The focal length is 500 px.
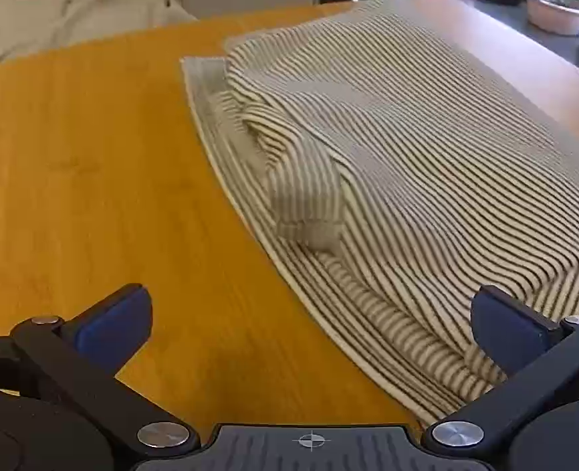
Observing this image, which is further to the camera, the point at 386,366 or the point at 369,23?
the point at 369,23

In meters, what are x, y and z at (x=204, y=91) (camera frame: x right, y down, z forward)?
(-0.055, -0.091, 0.310)

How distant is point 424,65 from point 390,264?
5.81 inches

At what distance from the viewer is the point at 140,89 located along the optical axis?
0.34 m

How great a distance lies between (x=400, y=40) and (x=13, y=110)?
28.5 cm

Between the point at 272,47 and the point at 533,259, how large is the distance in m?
0.21

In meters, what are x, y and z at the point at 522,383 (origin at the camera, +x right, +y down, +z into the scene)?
(0.036, 0.024, 0.071)

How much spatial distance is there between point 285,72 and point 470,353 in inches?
7.65

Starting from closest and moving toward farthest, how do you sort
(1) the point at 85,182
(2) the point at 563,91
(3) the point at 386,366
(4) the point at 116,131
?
(3) the point at 386,366 → (1) the point at 85,182 → (4) the point at 116,131 → (2) the point at 563,91

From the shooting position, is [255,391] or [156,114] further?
[156,114]

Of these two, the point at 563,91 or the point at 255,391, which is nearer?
the point at 255,391

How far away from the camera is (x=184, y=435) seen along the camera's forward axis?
6.2cm

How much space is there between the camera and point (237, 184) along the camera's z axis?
0.26 meters

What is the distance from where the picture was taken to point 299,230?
205 millimetres

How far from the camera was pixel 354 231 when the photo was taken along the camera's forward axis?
196mm

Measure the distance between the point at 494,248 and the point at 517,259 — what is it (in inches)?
0.42

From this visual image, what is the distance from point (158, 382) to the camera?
182 millimetres

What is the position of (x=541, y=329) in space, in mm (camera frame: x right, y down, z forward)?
(56, 23, 101)

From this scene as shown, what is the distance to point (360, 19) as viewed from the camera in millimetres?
318

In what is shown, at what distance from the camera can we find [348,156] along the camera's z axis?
21.4 centimetres

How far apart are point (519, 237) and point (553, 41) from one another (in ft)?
6.52

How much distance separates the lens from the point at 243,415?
0.17m

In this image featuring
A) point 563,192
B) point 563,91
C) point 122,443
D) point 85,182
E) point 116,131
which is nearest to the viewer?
point 122,443
